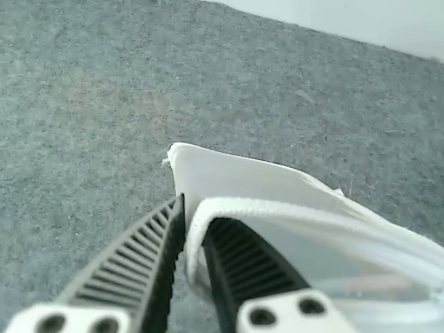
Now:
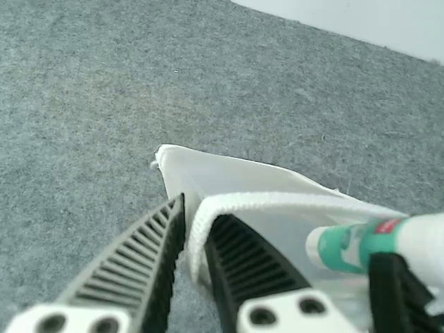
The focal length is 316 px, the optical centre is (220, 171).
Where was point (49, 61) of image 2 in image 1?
[54, 72]
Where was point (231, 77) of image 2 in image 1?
[231, 81]
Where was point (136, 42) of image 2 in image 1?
[138, 50]
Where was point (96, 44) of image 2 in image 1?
[98, 54]
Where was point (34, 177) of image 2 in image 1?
[41, 185]
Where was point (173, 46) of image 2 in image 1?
[174, 53]
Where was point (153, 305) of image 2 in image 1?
on the gripper
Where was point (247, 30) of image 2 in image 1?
[246, 35]
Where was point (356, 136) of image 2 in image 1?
[357, 136]
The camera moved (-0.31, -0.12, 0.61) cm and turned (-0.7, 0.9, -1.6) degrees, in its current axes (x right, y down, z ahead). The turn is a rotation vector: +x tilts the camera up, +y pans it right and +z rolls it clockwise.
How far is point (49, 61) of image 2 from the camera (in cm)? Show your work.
In image 1: (54, 72)
Lens distortion: small
Corrected for the turn = (54, 72) rotated by (0.7, -0.9, 1.6) degrees = (50, 62)
Shift in x = 50 − 49 = 1 px, too small to triangulate
Estimated depth ≈ 45.1 cm
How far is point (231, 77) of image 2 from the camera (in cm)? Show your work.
In image 1: (231, 81)
Lens distortion: small
Corrected for the turn = (231, 81) rotated by (0.7, -0.9, 1.6) degrees = (229, 77)
Shift in x = 229 − 231 = -2 px, too small to triangulate
Estimated depth ≈ 48.3 cm
